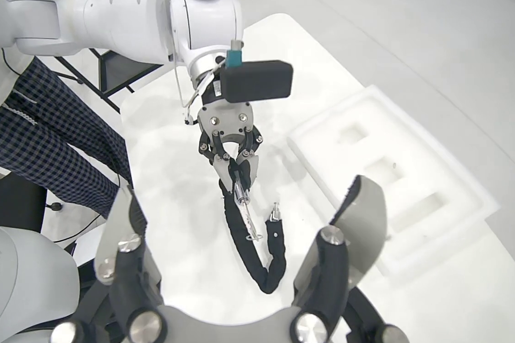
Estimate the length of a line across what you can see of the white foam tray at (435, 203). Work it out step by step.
True size ~ 32.5 cm
Opposite edges: (340, 103), (448, 250)
Size in pixels = sqrt((448 - 340)**2 + (250 - 103)**2) = 182 px
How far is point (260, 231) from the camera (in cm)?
43.4
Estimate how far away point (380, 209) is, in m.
0.082
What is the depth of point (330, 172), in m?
0.403
